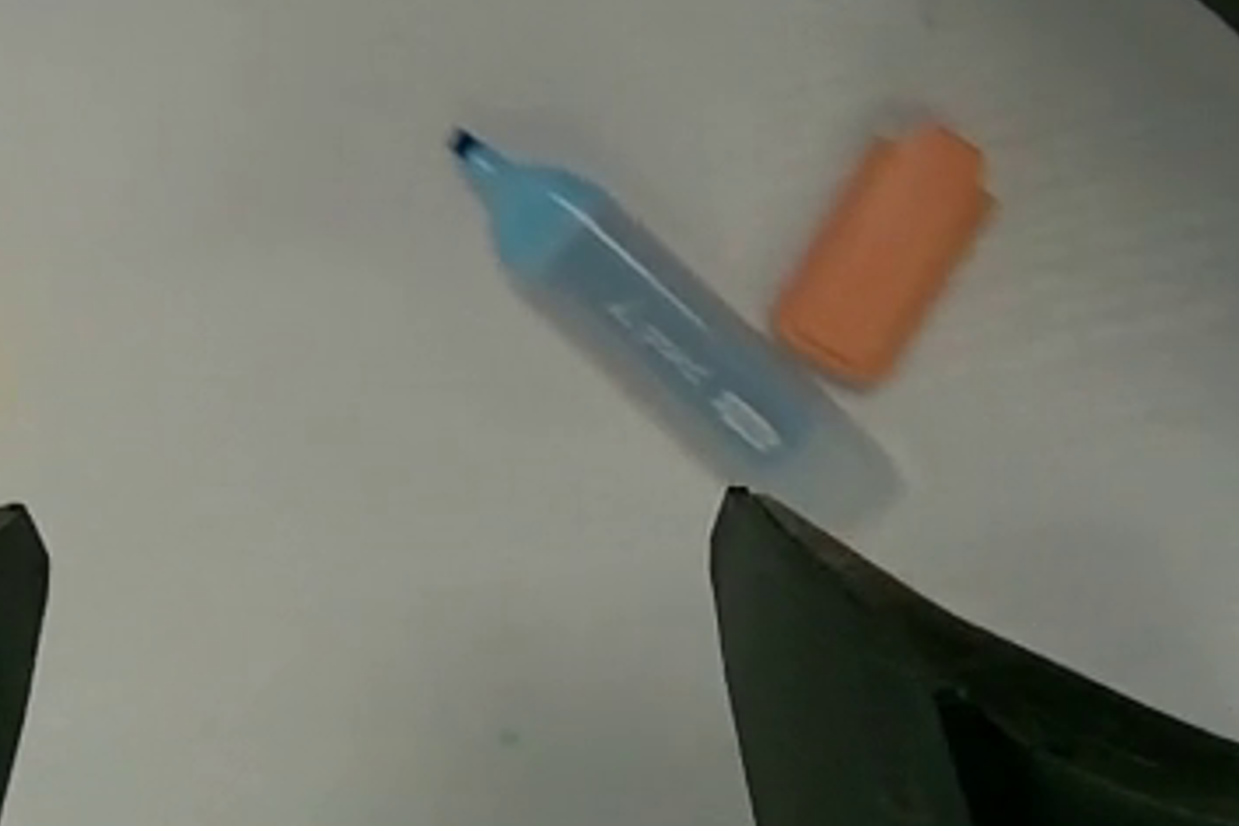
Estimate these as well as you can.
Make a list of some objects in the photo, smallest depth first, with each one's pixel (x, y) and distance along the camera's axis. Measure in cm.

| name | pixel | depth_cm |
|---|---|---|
| orange marker | [876, 267] | 23.4 |
| blue marker | [565, 243] | 25.4 |

